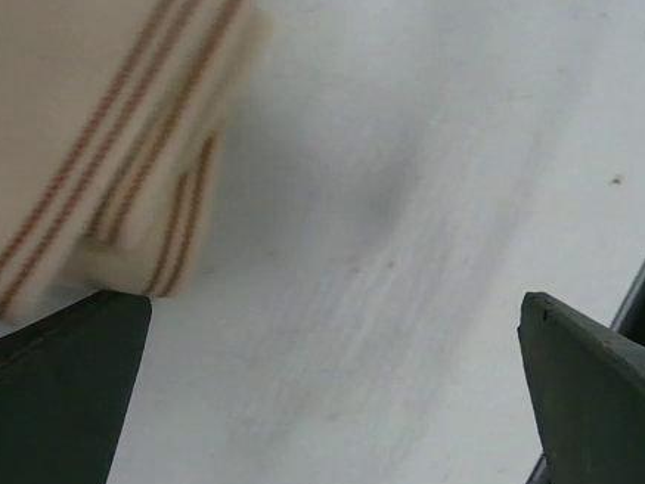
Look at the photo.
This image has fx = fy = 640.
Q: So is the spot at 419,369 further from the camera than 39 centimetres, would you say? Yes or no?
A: No.
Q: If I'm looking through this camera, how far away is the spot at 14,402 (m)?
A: About 0.095 metres from the camera.
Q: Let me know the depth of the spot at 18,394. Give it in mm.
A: Maybe 96 millimetres.
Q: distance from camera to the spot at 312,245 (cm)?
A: It's 17.1 centimetres away.
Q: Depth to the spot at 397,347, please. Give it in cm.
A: It's 19.8 centimetres away.
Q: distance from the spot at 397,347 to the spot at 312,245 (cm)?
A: Approximately 4.9 centimetres.
